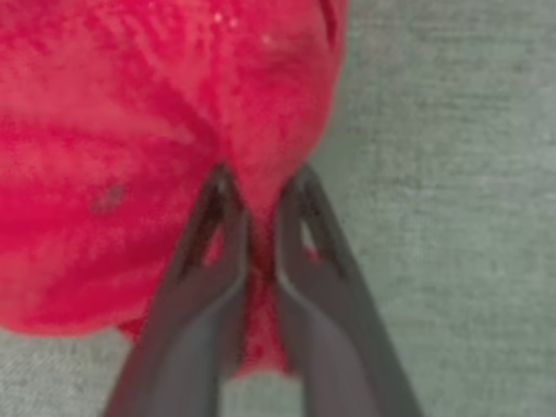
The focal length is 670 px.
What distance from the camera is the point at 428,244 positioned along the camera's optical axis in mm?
109

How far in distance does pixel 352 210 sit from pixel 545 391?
47 millimetres

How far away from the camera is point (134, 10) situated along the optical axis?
9.5cm

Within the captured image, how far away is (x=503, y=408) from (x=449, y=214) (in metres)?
0.038

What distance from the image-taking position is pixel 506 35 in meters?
0.097

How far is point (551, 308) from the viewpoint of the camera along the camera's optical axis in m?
0.112

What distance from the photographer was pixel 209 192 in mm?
95

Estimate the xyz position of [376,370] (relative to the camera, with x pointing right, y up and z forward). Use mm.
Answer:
(10, -16, 69)

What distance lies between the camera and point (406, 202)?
0.107 meters

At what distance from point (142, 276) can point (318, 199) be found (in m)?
0.035

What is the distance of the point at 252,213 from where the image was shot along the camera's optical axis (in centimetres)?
9.6

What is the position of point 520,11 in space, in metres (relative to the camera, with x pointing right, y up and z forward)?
(0.036, 0.029, 0.096)

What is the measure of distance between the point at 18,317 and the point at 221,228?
0.045 m

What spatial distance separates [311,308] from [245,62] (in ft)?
0.124

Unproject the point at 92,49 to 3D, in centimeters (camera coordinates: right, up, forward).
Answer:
(-2.8, 2.4, 9.7)

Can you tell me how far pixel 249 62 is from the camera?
0.309 feet

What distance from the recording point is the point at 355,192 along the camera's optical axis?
106 mm
